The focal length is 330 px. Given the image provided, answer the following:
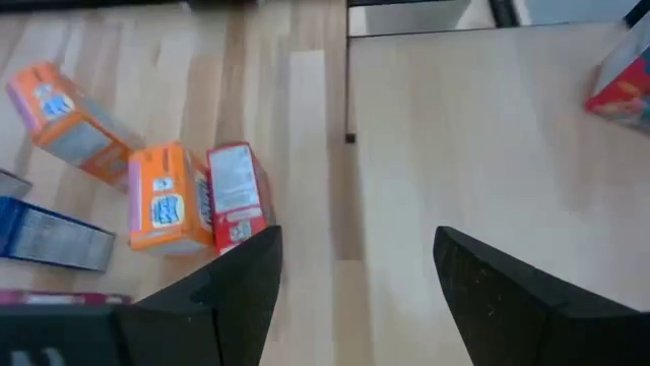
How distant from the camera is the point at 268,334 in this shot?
0.991 ft

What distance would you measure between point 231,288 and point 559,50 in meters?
0.26

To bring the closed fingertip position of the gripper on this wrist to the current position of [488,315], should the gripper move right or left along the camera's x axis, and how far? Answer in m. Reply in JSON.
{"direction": "right", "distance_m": 0.027}

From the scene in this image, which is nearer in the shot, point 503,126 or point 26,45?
point 503,126

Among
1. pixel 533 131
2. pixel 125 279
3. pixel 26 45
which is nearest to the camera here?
pixel 533 131

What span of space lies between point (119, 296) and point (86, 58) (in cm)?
32.5

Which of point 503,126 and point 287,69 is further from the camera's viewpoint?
point 287,69

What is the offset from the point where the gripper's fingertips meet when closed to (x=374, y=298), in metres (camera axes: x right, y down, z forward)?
(0.013, 0.041, 0.063)

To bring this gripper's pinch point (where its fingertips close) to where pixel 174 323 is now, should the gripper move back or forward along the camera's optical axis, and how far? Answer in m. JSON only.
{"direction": "back", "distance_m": 0.064}

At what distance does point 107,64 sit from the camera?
1.416 feet

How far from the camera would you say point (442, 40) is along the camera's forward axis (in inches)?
9.19

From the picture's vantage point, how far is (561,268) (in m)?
0.17

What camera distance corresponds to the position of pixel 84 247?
0.993ft

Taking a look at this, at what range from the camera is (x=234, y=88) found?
16.09 inches

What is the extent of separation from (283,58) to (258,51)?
0.119ft

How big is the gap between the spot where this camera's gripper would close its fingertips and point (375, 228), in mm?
78

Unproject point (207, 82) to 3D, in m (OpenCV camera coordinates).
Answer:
(-0.153, -0.127, 0.413)

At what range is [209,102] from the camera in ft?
1.32

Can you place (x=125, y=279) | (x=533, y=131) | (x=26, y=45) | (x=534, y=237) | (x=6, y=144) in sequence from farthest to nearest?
(x=26, y=45), (x=6, y=144), (x=125, y=279), (x=533, y=131), (x=534, y=237)

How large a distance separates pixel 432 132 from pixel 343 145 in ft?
0.57

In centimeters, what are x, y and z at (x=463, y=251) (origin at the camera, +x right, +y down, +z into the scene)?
(3.5, 1.8, 8.6)

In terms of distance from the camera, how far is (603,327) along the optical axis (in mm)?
49

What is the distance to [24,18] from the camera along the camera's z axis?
0.47 meters

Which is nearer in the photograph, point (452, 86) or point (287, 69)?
point (452, 86)

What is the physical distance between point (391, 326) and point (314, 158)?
23.1 centimetres

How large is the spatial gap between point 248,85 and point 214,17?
12.9 centimetres

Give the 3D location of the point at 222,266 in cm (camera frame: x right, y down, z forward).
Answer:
(-2.4, 1.9, 7.4)
